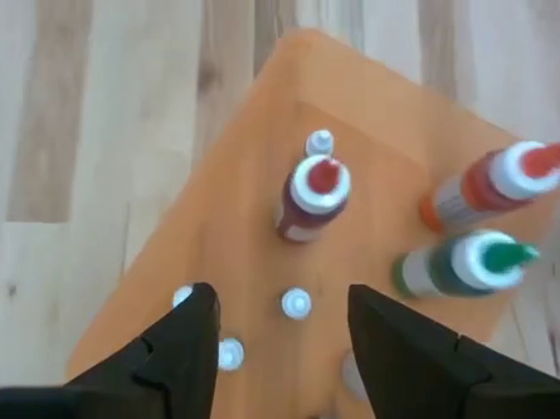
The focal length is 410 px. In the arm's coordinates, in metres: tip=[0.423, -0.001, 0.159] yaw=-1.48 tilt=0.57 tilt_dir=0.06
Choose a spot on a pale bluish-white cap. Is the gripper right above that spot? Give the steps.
Pale bluish-white cap: at (296, 301)
Where the gripper would land: (255, 311)
Offset right in the picture ≈ 0.022 m
Offset up in the picture ≈ 0.005 m
Picture right, in the arm's axes = (cos(yaw), sin(yaw)) = (cos(-1.48), sin(-1.48)) = (0.091, -0.996)
Picture up, in the arm's axes = (-sin(yaw), cos(yaw)) = (0.996, 0.091)
Move = offset right · picture right + offset up · picture up = 0.022 · (0.091, -0.996) + 0.005 · (0.996, 0.091) = (0.007, -0.021) m
Goal = tip + move = (0.423, -0.001) + (0.007, -0.021) = (0.430, -0.022) m
Length of the move = √(0.007² + (-0.021)²) = 0.022 m
Lined up (within 0.02 m)? 0.022 ≥ 0.02, so no
